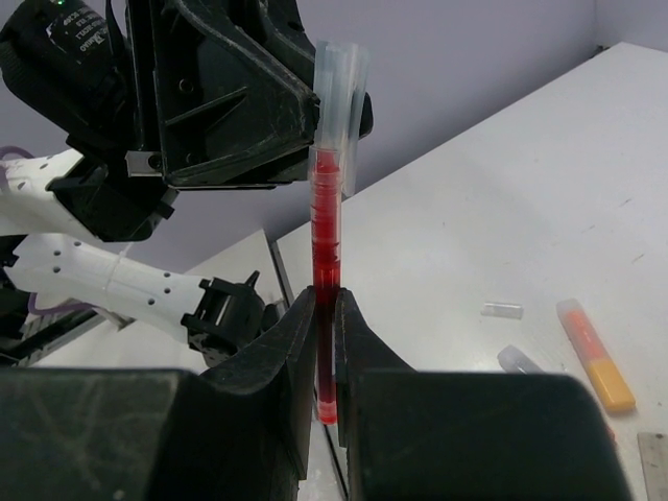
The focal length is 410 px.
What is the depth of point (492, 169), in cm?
62.6
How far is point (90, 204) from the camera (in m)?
0.28
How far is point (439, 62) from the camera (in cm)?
67.9
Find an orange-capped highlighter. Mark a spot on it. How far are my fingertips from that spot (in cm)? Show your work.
Where the fingertips would meet: pixel (326, 300), depth ≈ 14.9 cm
Orange-capped highlighter: pixel (611, 386), depth ≈ 35.5 cm
Ahead = object depth − fingertip depth = 35.5 − 14.9 = 20.6 cm
Right of the fingertips ≈ 24.1 cm
Down from the fingertips ≈ 10.3 cm
Total distance = √(ahead² + right² + down²) = √(20.6² + 24.1² + 10.3²) = 33.3 cm
